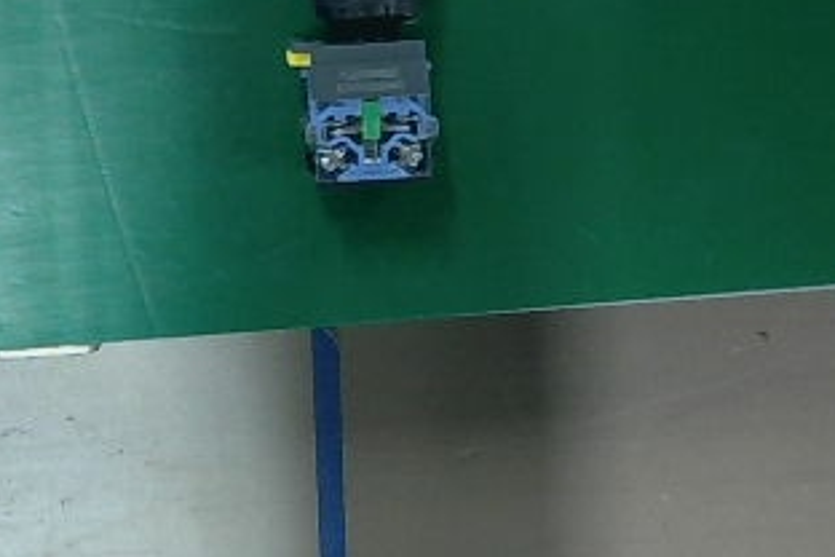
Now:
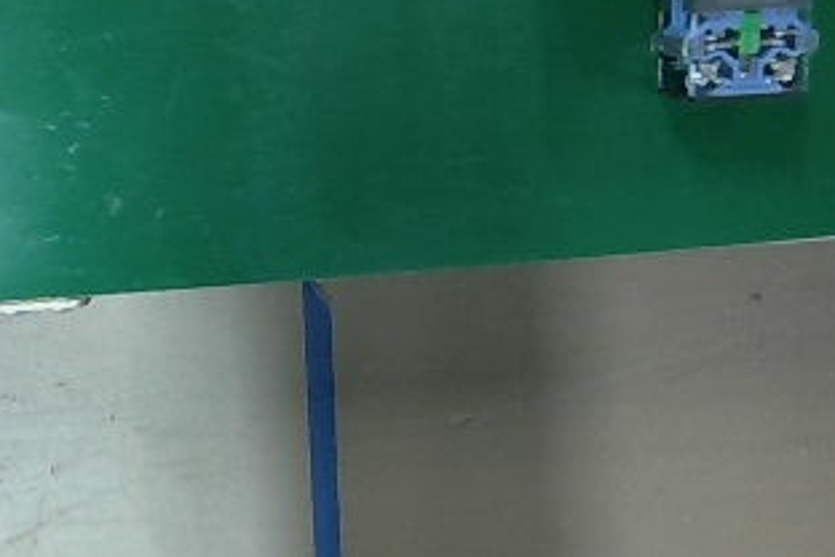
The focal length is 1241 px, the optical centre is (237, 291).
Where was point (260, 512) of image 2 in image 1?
[267, 545]
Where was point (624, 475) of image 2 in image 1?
[629, 510]
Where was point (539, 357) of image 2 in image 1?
[544, 394]
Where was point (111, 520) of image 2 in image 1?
[119, 553]
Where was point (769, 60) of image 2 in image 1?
moved
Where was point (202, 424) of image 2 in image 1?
[209, 459]
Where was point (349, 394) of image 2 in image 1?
[355, 430]
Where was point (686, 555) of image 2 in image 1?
out of view
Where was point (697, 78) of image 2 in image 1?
moved
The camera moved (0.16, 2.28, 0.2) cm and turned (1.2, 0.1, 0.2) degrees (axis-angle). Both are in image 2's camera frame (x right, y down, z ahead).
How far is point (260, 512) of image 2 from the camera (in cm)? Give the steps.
Match in image 1: (267, 545)
Lens distortion: small
With the camera's turn undone = (267, 545) rotated by (-1.2, -0.1, -0.2) degrees = (266, 572)
Shift in y = 572 - 512 = 60 px
Pixels from centre = 572 - 291 = 281 px
Depth = (focal length * move down - pixels from centre * move ahead) / shift = (1241 * 2.28 - 281 * 0.2) / 60 = (2829.48 - 56.2) / 60 = 2773.28 / 60 = 46.2 cm
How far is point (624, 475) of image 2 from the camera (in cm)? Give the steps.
Match in image 1: (629, 510)
Lens distortion: small
With the camera's turn undone = (629, 510) rotated by (-1.2, -0.1, -0.2) degrees = (629, 535)
Shift in y = 535 - 475 = 60 px
Pixels from centre = 535 - 291 = 244 px
Depth = (focal length * move down - pixels from centre * move ahead) / shift = (1241 * 2.28 - 244 * 0.2) / 60 = (2829.48 - 48.8) / 60 = 2780.68 / 60 = 46.3 cm
